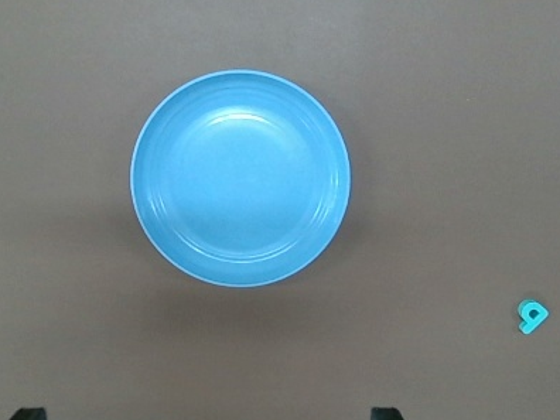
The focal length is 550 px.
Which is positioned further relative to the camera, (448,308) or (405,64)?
(448,308)

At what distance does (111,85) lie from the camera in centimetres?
49.5

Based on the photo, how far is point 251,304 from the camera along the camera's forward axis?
0.54 metres

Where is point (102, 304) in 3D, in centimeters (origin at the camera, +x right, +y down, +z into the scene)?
(-17.6, 9.4, 53.1)

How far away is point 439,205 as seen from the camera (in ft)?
1.75

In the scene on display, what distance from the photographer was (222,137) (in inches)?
19.92

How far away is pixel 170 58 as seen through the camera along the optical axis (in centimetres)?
49.4

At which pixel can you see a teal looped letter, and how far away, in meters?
[533,314], 0.559 meters

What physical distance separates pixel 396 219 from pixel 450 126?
0.328 ft

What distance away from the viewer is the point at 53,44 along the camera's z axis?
1.593 ft

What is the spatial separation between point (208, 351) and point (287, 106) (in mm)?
253

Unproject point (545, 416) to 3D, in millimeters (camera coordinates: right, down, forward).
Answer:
(274, 214, 582)

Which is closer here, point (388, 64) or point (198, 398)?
point (388, 64)

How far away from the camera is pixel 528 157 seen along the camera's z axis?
0.53 m

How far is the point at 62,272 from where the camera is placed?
1.715 ft

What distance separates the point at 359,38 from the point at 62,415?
0.47 m

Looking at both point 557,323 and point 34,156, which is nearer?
point 34,156

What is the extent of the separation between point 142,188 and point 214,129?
0.09m

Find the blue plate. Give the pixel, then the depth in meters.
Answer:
(241,180), 0.514 meters
